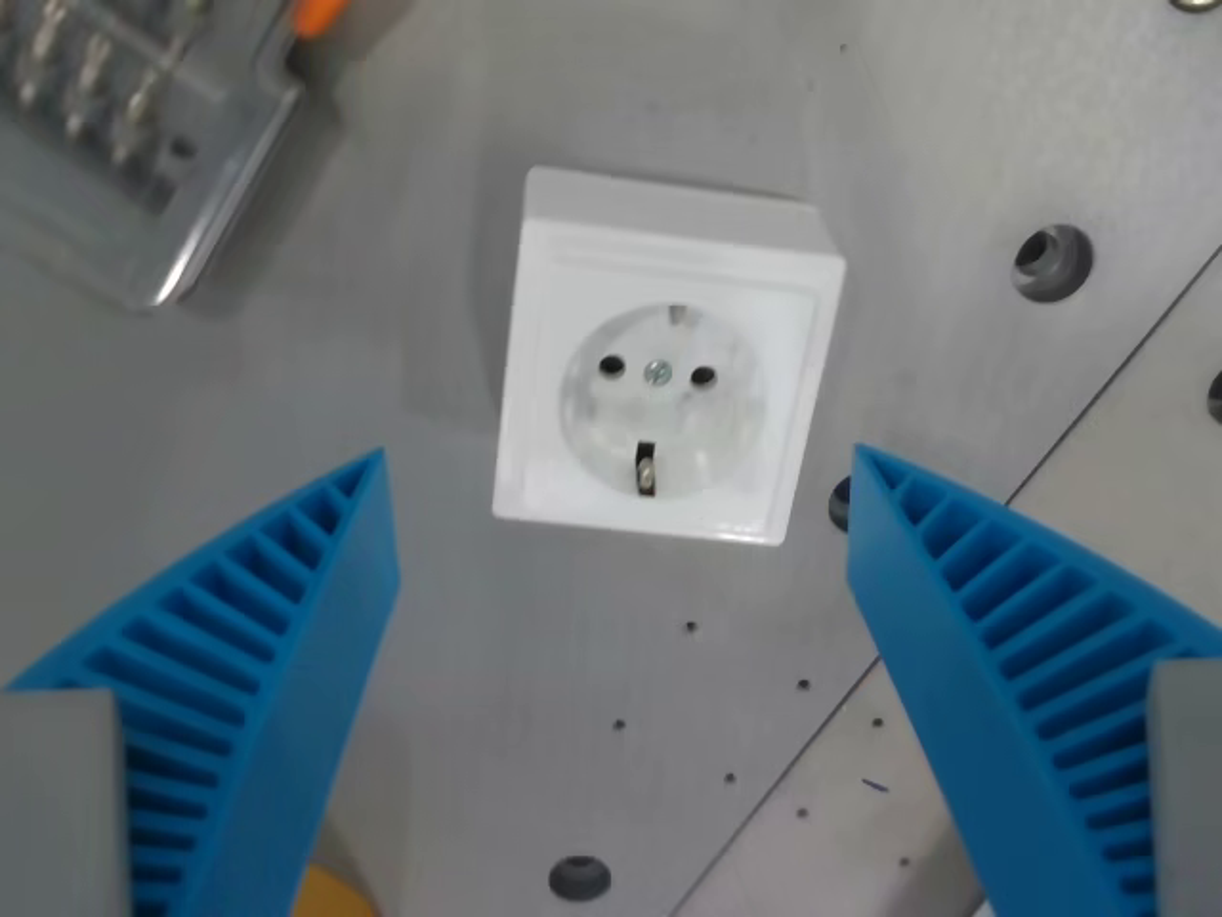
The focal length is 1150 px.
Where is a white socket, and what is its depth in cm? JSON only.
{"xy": [676, 306], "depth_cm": 22.4}
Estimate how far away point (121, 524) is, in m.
0.283
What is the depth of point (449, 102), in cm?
24.5
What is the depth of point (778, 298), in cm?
21.6
